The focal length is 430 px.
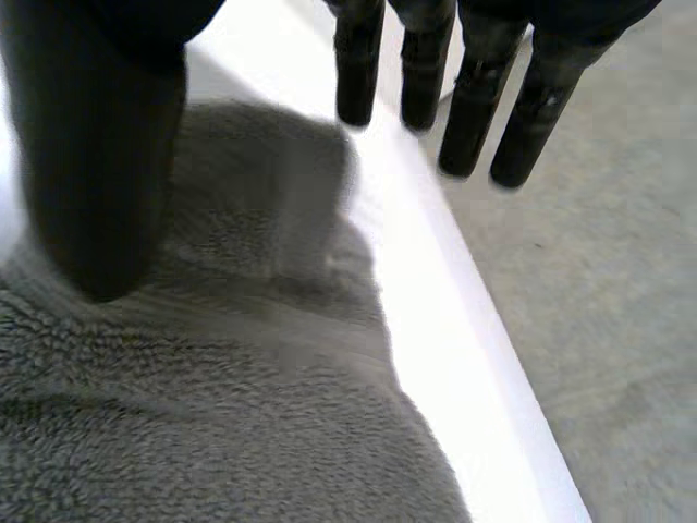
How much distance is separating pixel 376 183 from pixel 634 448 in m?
0.444

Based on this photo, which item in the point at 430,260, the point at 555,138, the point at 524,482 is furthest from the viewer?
the point at 555,138

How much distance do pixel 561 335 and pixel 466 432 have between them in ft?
1.026

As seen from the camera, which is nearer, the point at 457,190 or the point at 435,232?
the point at 435,232

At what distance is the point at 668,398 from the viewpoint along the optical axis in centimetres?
50.5

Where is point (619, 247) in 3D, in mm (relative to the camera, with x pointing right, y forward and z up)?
(374, 581, 14)

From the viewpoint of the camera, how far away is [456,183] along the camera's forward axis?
0.771m

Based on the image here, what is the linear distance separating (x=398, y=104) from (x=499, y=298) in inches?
15.78

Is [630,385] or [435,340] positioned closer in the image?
[435,340]

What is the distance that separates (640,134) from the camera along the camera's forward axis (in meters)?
0.605

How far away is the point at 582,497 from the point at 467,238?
15.56 inches

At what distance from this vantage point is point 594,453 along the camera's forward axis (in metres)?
0.534

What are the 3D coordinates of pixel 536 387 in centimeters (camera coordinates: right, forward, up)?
(26.7, 59.4, -18.0)

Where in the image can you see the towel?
[218,414]

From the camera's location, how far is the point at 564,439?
557 millimetres

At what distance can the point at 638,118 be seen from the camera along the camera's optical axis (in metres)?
0.613

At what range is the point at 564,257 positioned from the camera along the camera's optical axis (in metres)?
0.621

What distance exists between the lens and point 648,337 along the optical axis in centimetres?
53.3
